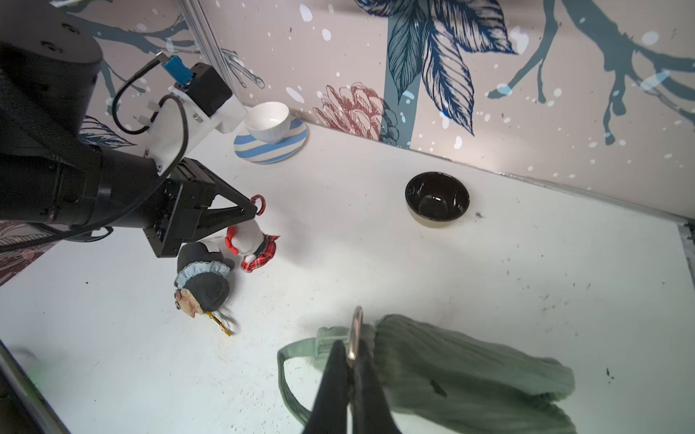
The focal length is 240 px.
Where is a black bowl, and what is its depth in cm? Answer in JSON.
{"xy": [438, 198], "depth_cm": 48.2}
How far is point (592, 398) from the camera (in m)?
0.313
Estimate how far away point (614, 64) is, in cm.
38.8
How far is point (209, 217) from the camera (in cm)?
25.2
